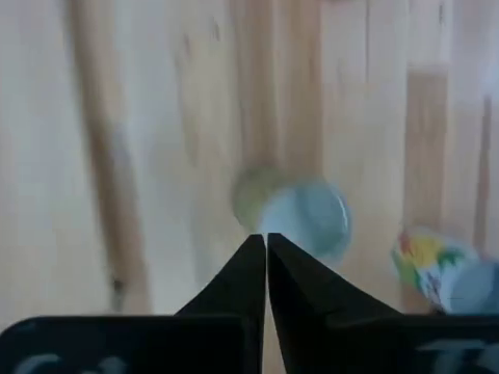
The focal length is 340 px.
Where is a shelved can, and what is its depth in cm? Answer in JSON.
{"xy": [465, 282], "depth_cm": 28.0}
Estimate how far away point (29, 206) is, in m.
0.236
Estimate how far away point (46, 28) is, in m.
0.216
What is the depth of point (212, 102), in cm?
28.9
